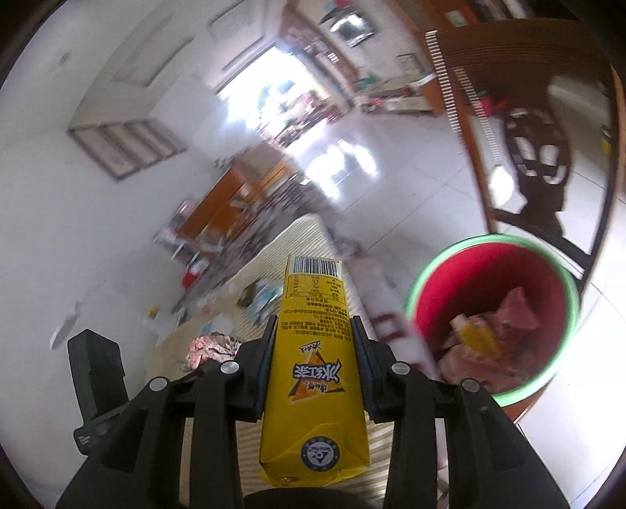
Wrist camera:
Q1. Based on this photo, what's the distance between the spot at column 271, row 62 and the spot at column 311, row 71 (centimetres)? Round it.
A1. About 87 centimetres.

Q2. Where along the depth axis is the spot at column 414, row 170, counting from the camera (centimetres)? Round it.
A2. About 167 centimetres.

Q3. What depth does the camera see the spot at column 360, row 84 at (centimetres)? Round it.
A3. About 314 centimetres.

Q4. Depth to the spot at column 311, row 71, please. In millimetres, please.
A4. About 3852 millimetres.

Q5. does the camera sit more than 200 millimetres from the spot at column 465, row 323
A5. Yes.

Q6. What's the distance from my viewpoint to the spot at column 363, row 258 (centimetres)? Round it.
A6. About 37 centimetres.

